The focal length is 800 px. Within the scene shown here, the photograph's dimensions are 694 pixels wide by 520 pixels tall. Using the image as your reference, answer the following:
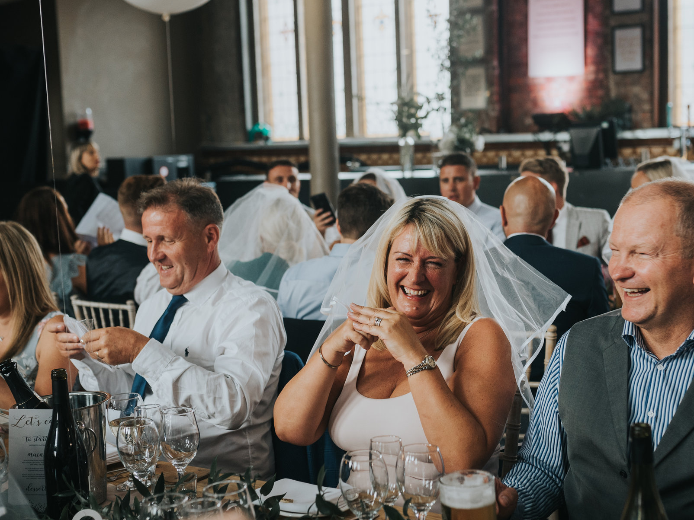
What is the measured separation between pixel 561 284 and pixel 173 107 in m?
10.1

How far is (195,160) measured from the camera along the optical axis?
12950mm

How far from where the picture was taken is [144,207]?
2.65 metres

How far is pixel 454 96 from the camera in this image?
10959 mm

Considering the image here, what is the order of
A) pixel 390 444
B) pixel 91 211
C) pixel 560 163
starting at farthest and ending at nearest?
1. pixel 91 211
2. pixel 560 163
3. pixel 390 444

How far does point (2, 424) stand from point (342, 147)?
984 cm

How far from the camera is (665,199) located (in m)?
1.78

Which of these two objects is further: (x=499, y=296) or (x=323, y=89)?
(x=323, y=89)

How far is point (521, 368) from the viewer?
2.41 m

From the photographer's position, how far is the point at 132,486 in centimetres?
179

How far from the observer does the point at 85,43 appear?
429 inches

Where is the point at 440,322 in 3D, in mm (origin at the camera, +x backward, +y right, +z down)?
(-2237, 262, 176)

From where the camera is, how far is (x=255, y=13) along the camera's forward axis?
511 inches

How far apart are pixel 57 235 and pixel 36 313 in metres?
0.28

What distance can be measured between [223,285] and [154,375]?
41cm

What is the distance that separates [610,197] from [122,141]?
7.22m

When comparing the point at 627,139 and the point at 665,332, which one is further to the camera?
the point at 627,139

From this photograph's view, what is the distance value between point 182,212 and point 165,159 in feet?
28.0

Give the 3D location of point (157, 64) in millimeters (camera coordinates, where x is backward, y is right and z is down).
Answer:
(-12205, -2758, -2857)

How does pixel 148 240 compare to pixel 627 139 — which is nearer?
pixel 148 240

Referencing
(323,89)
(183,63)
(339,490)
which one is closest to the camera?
(339,490)

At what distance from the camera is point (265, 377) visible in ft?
7.98

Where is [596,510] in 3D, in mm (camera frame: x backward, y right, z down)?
(-1745, 559, 561)
